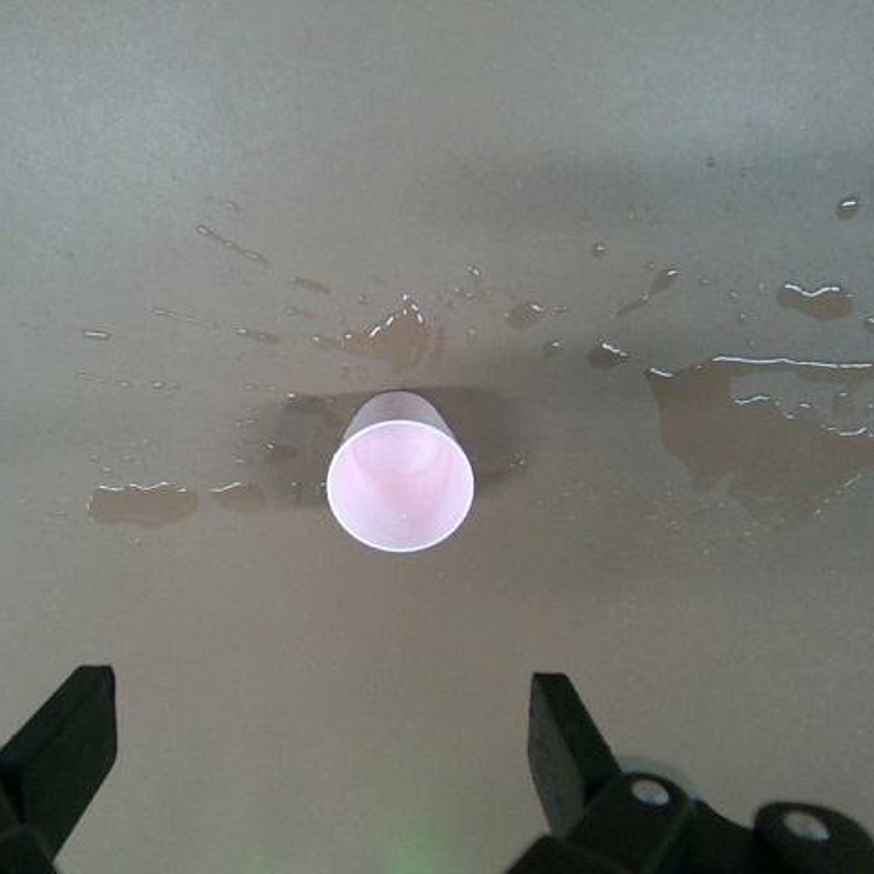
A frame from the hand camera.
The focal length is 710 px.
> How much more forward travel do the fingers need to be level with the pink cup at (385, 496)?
26.5 centimetres forward.
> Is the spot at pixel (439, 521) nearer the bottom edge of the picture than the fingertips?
No.
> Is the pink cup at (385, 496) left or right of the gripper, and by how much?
Approximately 2.0 centimetres to the right.
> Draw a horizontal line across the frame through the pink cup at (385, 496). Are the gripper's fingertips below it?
Yes.
